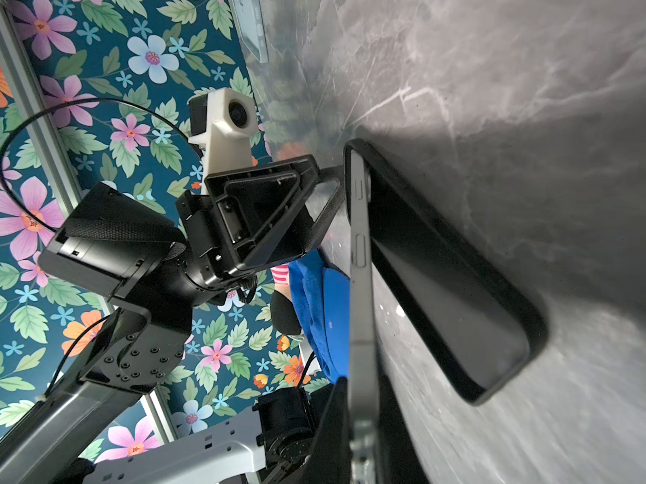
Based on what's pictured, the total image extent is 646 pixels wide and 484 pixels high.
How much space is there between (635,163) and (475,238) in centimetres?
5.8

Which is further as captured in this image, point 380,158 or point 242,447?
point 242,447

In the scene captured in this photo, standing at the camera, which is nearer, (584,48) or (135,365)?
(584,48)

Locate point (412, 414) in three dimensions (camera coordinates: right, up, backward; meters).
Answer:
(0.081, -0.145, -0.237)

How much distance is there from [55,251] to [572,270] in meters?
0.285

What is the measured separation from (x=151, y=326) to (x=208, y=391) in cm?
60.6

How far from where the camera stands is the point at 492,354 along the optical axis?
110mm

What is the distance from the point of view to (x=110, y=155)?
0.633 m

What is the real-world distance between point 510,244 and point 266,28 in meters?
0.384

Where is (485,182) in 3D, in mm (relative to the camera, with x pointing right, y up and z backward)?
(63, 22, -97)

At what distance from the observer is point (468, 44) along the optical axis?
0.286 ft

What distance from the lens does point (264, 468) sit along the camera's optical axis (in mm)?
393

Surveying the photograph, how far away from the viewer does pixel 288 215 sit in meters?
0.182

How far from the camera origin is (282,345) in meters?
0.786

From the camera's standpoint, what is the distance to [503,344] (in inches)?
4.04

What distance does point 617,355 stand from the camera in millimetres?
68

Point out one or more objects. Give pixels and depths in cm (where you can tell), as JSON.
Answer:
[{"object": "phone", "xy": [360, 259]}, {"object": "case", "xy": [451, 285], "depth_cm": 12.0}]
